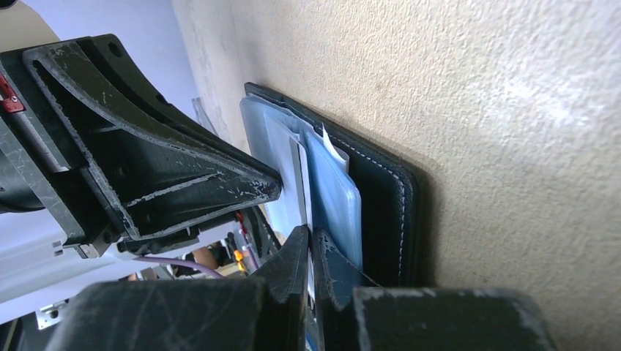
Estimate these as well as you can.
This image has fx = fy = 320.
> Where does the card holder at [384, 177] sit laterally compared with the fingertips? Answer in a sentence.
That's 0.8 in to the right.
